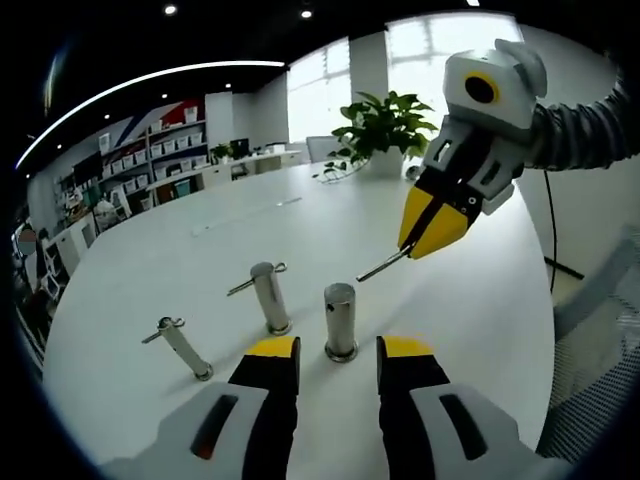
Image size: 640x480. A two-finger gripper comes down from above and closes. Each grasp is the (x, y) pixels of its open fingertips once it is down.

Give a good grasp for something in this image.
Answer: [[246, 323], [280, 278]]

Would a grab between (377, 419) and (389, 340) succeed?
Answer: No

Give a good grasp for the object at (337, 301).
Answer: [[304, 309], [382, 337]]

